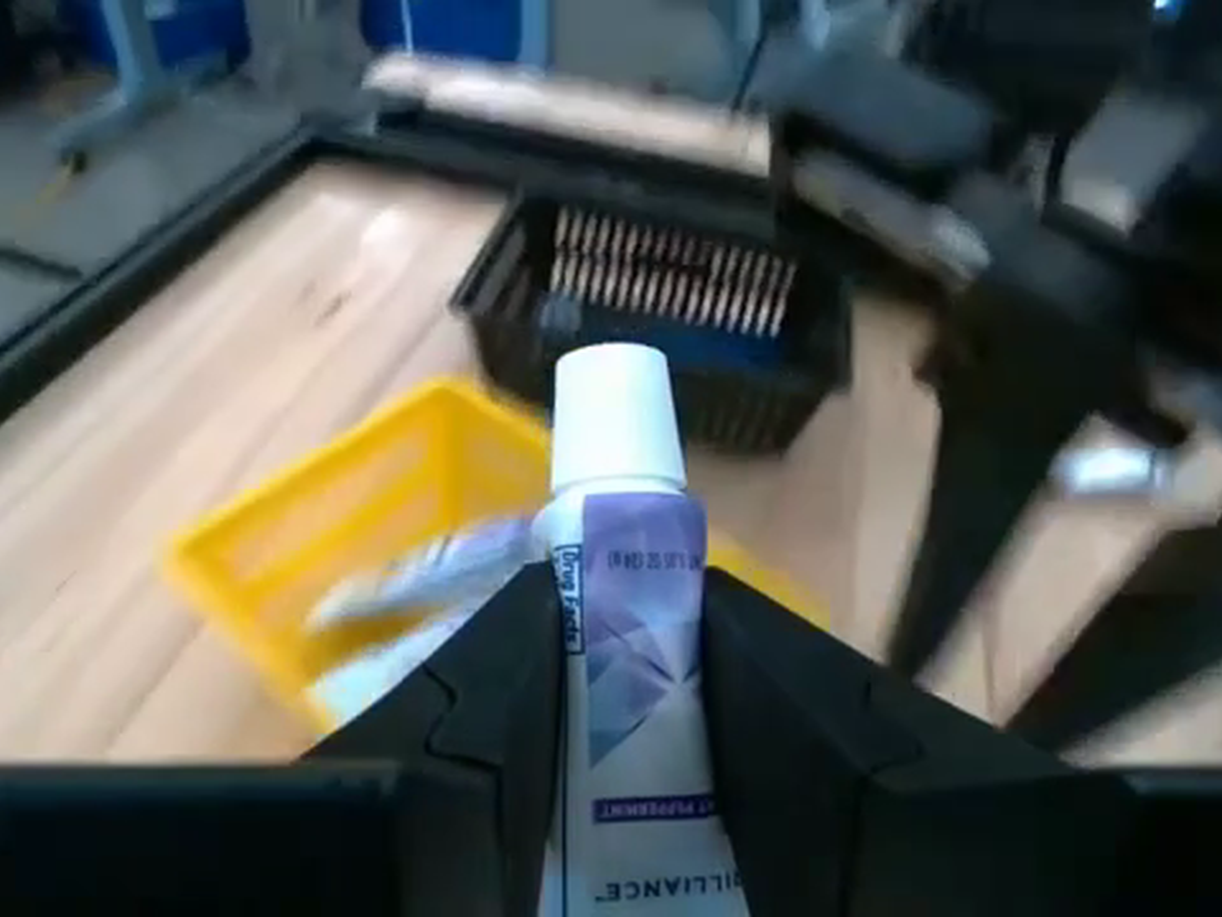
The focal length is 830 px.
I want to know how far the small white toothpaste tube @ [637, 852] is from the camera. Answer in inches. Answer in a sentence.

The depth of the small white toothpaste tube @ [637, 852] is 3 in.

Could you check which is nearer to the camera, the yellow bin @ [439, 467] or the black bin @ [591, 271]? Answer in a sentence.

Comparing the yellow bin @ [439, 467] with the black bin @ [591, 271], the nearer to the camera is the yellow bin.

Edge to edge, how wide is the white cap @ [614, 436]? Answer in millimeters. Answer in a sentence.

The white cap @ [614, 436] is approximately 15 mm in width.

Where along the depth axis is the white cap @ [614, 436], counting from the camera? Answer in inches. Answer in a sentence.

From the lens, the white cap @ [614, 436] is about 4 in away.

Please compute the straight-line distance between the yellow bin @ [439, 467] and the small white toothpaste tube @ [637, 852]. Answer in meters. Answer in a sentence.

In the real scene, the yellow bin @ [439, 467] and the small white toothpaste tube @ [637, 852] are separated by 0.21 m, point to point.

